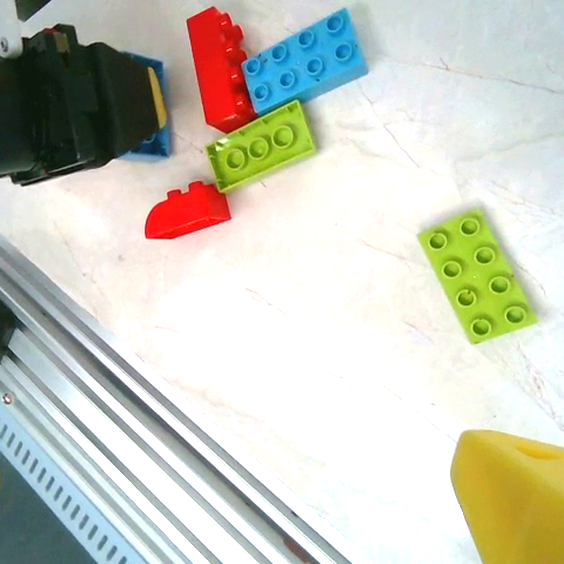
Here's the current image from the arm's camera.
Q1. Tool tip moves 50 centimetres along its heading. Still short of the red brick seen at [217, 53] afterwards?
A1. No.

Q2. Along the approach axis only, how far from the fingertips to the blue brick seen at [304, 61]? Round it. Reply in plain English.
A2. 21 centimetres in the pointing direction.

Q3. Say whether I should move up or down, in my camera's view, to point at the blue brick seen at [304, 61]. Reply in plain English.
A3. It's up.

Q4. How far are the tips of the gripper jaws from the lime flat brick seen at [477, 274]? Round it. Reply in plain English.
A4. 20 centimetres, roughly.

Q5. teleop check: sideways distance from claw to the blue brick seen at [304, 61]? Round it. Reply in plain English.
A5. For the blue brick seen at [304, 61]: 5 centimetres right.

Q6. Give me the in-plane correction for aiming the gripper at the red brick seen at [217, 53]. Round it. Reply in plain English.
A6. Roughly 0 centimetres left and 7 centimetres up.

